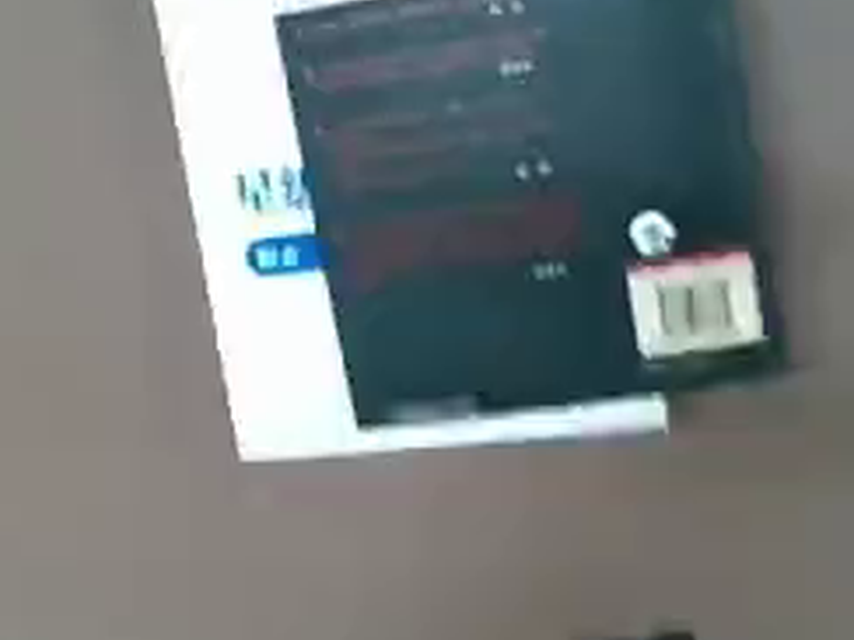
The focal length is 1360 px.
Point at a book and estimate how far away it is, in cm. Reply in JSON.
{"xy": [523, 120], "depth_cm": 48.2}
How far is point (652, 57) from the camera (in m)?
0.471
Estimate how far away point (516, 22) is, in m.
0.477
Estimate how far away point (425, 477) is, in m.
0.578
